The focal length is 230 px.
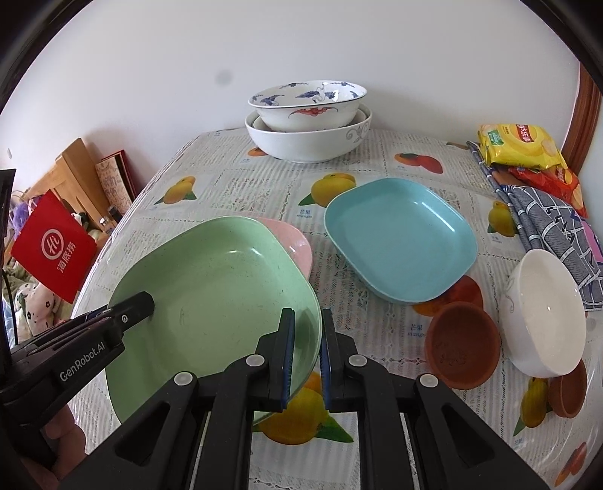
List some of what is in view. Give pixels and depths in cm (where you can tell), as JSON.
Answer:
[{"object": "checked cloth", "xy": [547, 215]}, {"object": "blue plate", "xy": [400, 238], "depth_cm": 23.0}, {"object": "pink plate", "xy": [298, 241], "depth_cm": 19.7}, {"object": "green plate", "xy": [219, 287], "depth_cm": 15.6}, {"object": "white bowl", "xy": [543, 317]}]

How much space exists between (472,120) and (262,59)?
0.448 metres

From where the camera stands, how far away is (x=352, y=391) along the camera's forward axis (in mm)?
66

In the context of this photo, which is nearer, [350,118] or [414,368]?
[414,368]

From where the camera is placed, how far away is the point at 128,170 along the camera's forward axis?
0.543 m

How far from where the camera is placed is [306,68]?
0.334 metres

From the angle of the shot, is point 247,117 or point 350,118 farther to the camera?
point 247,117

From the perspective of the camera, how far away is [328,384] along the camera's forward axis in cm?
6.9

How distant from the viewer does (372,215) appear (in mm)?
246

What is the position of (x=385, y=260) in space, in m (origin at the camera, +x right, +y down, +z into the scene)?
(0.077, 0.003, 0.217)

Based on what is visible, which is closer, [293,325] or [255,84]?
[293,325]

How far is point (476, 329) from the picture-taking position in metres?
0.149

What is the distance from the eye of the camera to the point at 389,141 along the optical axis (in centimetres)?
36.8

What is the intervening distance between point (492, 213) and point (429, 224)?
0.124m

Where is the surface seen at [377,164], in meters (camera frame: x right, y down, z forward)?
(0.107, -0.139, 0.317)

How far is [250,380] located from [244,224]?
0.118 m

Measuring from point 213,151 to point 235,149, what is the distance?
0.051m

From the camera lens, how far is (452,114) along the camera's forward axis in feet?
1.114
